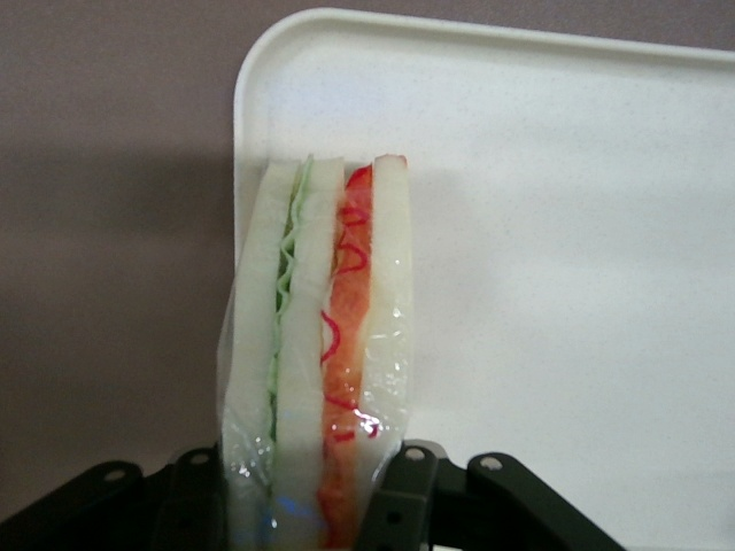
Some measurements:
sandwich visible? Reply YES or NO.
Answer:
YES.
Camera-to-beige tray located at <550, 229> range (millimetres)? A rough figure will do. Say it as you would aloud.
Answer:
One hundred ninety-three millimetres.
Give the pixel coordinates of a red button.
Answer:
Not in the image.
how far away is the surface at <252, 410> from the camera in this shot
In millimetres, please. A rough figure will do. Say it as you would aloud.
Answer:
One hundred two millimetres.
